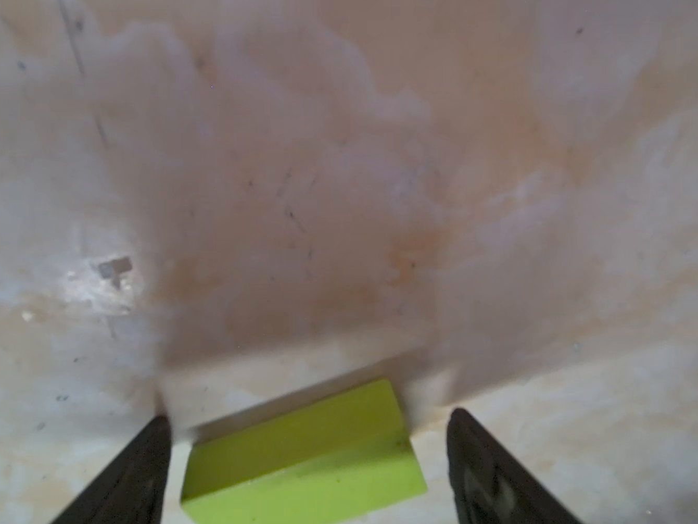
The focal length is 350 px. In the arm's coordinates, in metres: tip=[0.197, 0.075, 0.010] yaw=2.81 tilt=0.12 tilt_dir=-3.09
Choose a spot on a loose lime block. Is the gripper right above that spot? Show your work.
Loose lime block: at (303, 479)
Where the gripper would land: (303, 441)
Gap right in the image ≈ -0.001 m
Gap up in the image ≈ -0.007 m
Image right, in the arm's axes = (cos(yaw), sin(yaw)) = (cos(2.81), sin(2.81)) = (-0.946, 0.326)
Image up, in the arm's axes = (-sin(yaw), cos(yaw)) = (-0.326, -0.946)
Move = gap right * image right + gap up * image up = -0.001 * (-0.946, 0.326) + (-0.007) * (-0.326, -0.946) = (0.003, 0.006) m
Goal = tip + move = (0.197, 0.075) + (0.003, 0.006) = (0.200, 0.081) m
Distance to move = sqrt(0.003^2 + 0.006^2) = 0.007 m
Lined up (within 0.02 m)? 0.007 < 0.02, so yes
